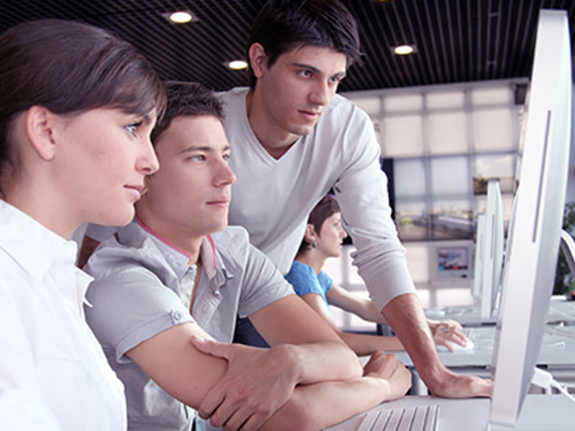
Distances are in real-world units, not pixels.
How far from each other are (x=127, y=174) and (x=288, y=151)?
116cm

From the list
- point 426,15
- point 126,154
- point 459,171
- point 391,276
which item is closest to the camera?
point 126,154

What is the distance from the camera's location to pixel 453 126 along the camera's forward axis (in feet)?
31.9

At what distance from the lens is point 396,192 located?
984cm

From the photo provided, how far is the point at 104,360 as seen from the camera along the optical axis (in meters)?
1.01

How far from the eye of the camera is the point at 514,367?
2.17 feet

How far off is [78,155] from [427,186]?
29.6ft

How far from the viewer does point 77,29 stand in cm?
102

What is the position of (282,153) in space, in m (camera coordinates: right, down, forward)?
(-0.02, -0.19, 2.20)

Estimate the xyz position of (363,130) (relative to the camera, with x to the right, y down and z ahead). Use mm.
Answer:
(236, -263, 2242)

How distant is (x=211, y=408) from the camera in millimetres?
1200

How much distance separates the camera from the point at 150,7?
258 inches

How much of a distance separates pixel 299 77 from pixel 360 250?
0.54 m

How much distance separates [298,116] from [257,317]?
633 mm

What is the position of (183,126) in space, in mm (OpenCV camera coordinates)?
(-222, -189, 1548)

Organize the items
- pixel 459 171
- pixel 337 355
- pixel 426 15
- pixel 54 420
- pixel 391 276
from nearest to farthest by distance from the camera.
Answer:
pixel 54 420 → pixel 337 355 → pixel 391 276 → pixel 426 15 → pixel 459 171

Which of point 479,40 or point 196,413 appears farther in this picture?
point 479,40

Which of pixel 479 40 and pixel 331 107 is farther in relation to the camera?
pixel 479 40

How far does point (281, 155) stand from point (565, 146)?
1.43 metres

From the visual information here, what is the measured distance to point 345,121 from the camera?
2229mm

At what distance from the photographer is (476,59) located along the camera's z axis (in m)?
8.54

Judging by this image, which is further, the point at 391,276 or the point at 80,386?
the point at 391,276

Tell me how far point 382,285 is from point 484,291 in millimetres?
335
